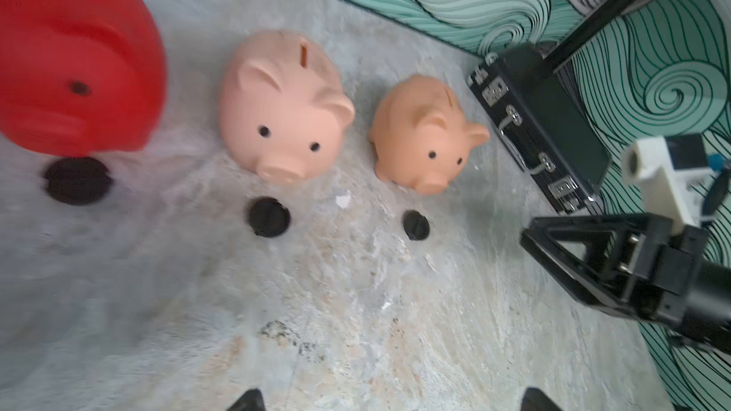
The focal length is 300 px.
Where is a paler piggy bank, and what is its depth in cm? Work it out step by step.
Location: (423, 136)
Edge pixels: (380, 102), (459, 172)
Size in pixels = √((459 - 380)² + (172 - 102)²) = 106 px
True size ≈ 10.9 cm
Depth = focal length · true size / size in pixels = 300 · 10.9 / 106 = 30.8 cm
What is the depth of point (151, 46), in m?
0.188
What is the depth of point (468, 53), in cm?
60.0
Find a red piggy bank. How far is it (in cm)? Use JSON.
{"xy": [68, 52], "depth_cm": 14.9}
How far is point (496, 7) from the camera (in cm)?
57.6
